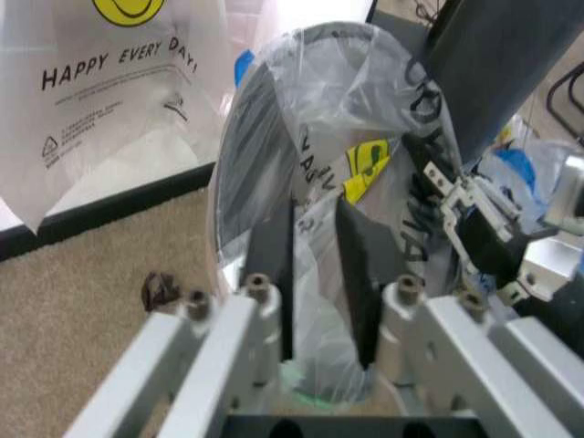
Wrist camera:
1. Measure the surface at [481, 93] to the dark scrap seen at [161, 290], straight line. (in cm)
It's about 75.1 cm.
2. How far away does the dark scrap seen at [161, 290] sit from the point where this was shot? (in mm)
I'd say 540 mm.
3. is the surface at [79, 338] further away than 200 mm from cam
Yes.
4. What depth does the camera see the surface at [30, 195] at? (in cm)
I'd say 28.7 cm.
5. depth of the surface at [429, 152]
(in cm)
Maybe 27.7 cm.
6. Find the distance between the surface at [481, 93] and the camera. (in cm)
66.9 cm.
